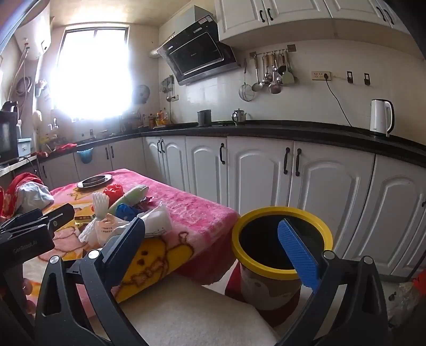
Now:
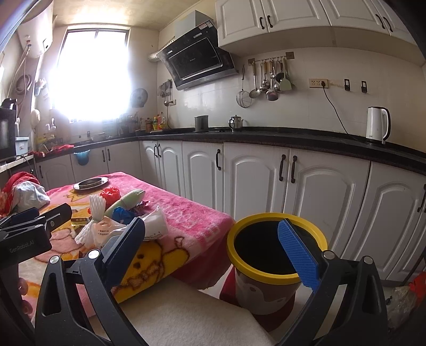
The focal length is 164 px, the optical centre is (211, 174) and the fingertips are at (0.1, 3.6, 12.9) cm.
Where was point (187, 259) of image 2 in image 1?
[192, 254]
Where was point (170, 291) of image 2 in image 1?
[174, 288]
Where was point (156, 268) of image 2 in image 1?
[160, 265]
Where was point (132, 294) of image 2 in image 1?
[136, 291]
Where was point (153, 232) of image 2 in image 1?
[156, 228]
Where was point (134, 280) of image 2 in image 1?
[138, 277]
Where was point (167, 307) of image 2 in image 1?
[171, 303]
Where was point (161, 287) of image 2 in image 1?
[165, 284]
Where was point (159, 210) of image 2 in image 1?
[162, 206]
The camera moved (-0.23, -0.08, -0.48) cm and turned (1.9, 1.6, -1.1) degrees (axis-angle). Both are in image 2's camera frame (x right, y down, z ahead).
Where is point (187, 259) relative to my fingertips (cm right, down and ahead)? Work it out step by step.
Same point in image 1: (192, 254)
Lens distortion: too large to triangulate
Estimated depth ≈ 29.3 cm
Right of the camera ≈ -4.8 cm
Down from the camera ≈ 16.8 cm
From the fingertips = (right, down, depth) − fingertips = (-4.8, 16.8, 29.3) − (0.1, 3.6, 12.9) = (-4.9, 13.2, 16.4) cm
Between the fingers? no
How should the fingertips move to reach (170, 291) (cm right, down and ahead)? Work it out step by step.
Same point in image 1: (174, 288)
Lens distortion: too large to triangulate
Estimated depth ≈ 23.5 cm
Right of the camera ≈ -7.5 cm
Down from the camera ≈ 21.2 cm
From the fingertips = (right, down, depth) − fingertips = (-7.5, 21.2, 23.5) − (0.1, 3.6, 12.9) = (-7.6, 17.6, 10.6) cm
Between the fingers? no
